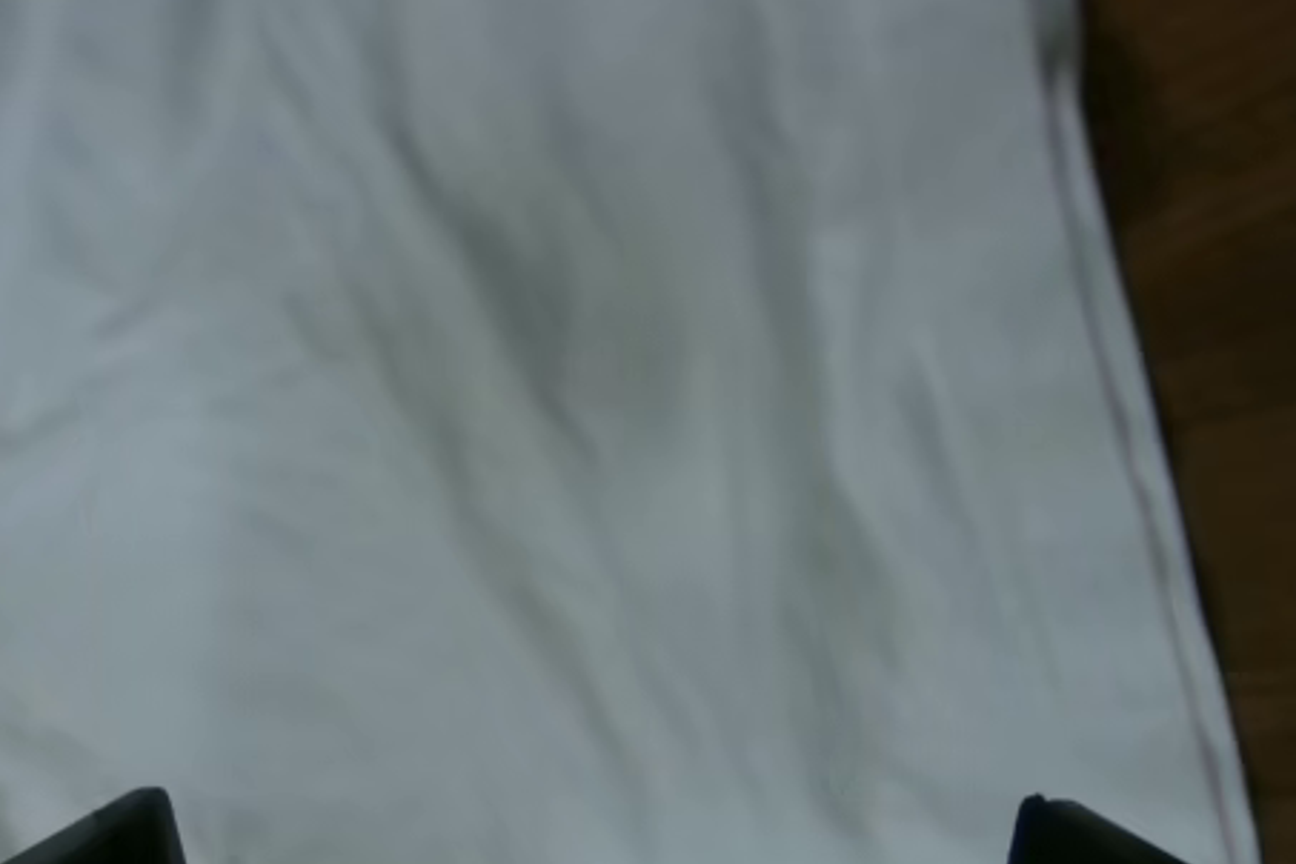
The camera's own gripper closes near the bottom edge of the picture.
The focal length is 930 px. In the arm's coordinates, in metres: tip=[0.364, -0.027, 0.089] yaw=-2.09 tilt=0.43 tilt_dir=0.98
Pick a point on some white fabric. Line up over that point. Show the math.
White fabric: at (436, 439)
Spot straight below the gripper: (839, 491)
Error right in the picture ≈ -0.096 m
Error up in the picture ≈ -0.004 m
Picture right, in the arm's axes = (cos(yaw), sin(yaw)) = (cos(-2.09), sin(-2.09)) = (-0.496, -0.868)
Picture up, in the arm's axes = (-sin(yaw), cos(yaw)) = (0.868, -0.496)
Move = error right * picture right + error up * picture up = -0.096 * (-0.496, -0.868) + (-0.004) * (0.868, -0.496) = (0.044, 0.085) m
Target = tip + move = (0.364, -0.027) + (0.044, 0.085) = (0.408, 0.058) m
Distance to move = sqrt(0.044^2 + 0.085^2) = 0.096 m
Lined up to begin with (within 0.02 m)? 0.096 >= 0.02, so no
